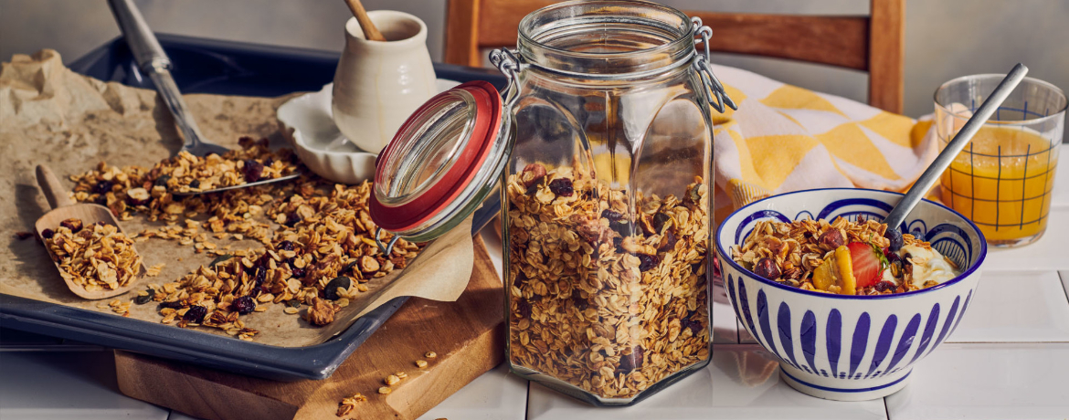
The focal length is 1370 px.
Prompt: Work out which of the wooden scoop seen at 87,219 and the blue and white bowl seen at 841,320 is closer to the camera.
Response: The blue and white bowl

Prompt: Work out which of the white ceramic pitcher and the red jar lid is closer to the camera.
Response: The red jar lid

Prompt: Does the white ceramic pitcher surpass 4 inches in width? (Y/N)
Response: N

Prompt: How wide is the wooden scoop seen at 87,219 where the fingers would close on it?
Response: 2 inches

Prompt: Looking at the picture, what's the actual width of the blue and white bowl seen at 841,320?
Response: 5 inches

